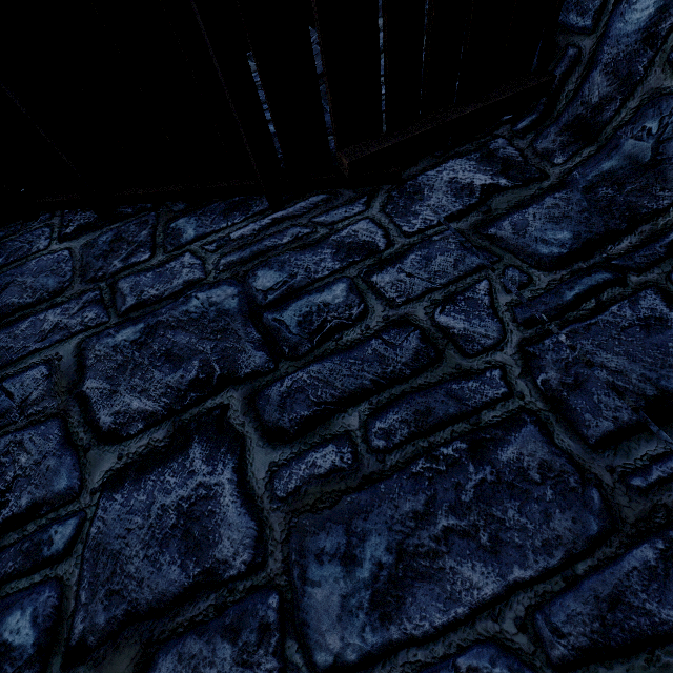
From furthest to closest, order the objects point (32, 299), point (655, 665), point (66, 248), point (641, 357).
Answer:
point (66, 248)
point (32, 299)
point (641, 357)
point (655, 665)

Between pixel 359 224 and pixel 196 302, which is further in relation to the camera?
pixel 359 224

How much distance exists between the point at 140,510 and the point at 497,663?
4.93 feet

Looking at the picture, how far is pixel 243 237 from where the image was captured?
2.41 meters

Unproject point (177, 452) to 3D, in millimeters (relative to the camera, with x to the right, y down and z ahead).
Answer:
(-776, 566, 1640)

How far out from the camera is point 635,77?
1.94 m

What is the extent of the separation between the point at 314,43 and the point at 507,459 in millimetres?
4494

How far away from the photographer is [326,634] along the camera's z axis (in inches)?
47.2

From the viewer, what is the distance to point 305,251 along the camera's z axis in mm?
2229

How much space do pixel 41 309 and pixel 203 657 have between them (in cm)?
235

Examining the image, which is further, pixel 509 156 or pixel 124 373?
pixel 509 156

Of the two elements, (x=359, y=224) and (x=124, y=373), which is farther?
(x=359, y=224)

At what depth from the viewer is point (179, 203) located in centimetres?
275

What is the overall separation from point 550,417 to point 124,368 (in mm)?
2223

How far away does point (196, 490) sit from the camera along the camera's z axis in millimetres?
1531

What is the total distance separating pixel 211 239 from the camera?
2449 millimetres

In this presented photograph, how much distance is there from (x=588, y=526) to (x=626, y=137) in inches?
87.7

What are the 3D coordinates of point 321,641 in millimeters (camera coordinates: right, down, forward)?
(-54, 1081, 1190)

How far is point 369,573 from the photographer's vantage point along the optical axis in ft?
4.17

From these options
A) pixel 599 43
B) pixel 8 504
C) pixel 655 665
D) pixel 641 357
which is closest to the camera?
pixel 655 665

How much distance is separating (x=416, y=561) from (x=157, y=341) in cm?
178

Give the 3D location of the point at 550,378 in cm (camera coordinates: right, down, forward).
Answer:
(98, 19, 155)

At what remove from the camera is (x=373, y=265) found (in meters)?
2.07
